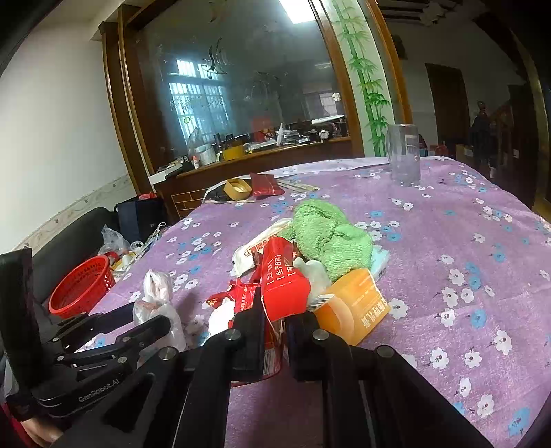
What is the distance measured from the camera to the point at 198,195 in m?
1.141

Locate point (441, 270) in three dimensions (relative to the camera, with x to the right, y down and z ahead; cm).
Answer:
(20.2, 3.8, 19.1)

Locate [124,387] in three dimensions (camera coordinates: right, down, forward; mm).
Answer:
(-46, 47, 41)

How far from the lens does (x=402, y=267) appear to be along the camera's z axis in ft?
0.719

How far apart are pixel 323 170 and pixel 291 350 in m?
0.677

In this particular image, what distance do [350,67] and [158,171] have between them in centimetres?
124.4

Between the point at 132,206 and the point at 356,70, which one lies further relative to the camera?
the point at 132,206

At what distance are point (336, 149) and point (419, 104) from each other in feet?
12.625

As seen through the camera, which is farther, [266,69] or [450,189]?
[266,69]

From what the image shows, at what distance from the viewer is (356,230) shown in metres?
0.203

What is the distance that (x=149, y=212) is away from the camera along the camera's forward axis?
1.187m

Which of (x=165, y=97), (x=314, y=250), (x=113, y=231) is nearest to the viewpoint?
(x=314, y=250)

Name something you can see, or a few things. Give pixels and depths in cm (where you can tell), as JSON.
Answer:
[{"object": "bag", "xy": [158, 296], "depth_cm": 19.5}, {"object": "torn red carton", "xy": [281, 279]}, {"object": "glass mug", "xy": [403, 155]}, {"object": "green towel", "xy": [330, 231], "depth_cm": 21.1}]

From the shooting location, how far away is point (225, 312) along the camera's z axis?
141 mm

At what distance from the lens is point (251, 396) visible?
0.137m

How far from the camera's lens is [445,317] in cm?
14.1

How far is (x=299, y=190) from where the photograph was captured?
0.548 m

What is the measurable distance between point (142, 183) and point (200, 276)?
1459 millimetres
